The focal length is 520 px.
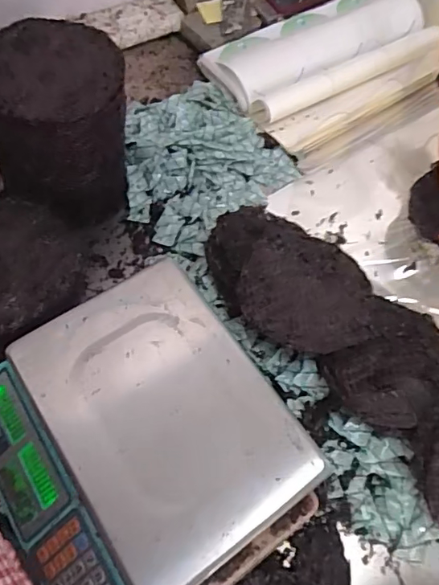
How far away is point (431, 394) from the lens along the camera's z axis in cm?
71.2

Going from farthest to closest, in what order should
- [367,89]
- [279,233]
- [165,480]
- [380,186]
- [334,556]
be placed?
[367,89]
[380,186]
[279,233]
[334,556]
[165,480]

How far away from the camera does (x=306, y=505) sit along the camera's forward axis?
2.133 feet

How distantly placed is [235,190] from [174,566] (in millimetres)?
586

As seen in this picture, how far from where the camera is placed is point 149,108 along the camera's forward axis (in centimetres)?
96.9

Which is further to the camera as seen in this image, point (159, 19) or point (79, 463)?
point (159, 19)

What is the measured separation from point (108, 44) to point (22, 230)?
0.962 feet

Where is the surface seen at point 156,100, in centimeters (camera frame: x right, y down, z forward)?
(-12.4, -37.9, 99.8)

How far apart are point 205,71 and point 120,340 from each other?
664 millimetres

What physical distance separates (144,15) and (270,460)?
37.25 inches

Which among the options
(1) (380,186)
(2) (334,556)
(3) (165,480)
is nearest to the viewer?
(3) (165,480)

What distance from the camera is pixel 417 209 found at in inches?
33.61

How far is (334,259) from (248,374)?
0.26 metres

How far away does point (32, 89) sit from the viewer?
664mm

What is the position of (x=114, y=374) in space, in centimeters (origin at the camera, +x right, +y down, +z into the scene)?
(-12.0, 9.4, 60.9)

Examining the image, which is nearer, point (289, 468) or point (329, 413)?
point (289, 468)

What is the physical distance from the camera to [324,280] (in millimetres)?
752

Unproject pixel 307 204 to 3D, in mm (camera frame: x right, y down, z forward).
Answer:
(157, -157, 916)

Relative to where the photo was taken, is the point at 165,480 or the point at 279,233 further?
the point at 279,233

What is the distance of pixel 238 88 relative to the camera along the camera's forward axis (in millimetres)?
991

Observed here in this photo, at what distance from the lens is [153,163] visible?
2.988 feet

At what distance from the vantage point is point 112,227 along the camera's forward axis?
88.4cm

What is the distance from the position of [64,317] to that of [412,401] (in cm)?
46.3
